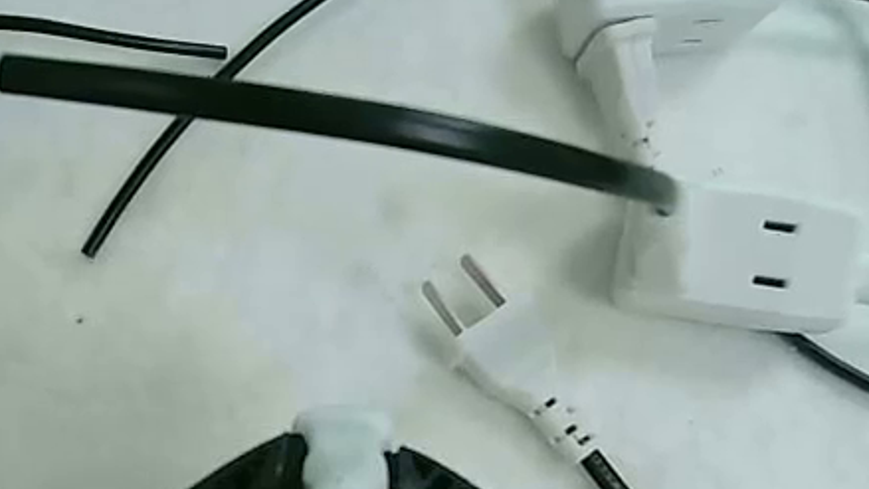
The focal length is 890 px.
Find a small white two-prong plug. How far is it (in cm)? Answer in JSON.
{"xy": [501, 351], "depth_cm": 20.8}
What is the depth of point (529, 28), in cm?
24.1
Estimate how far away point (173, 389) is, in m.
0.21
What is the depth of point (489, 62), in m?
0.24
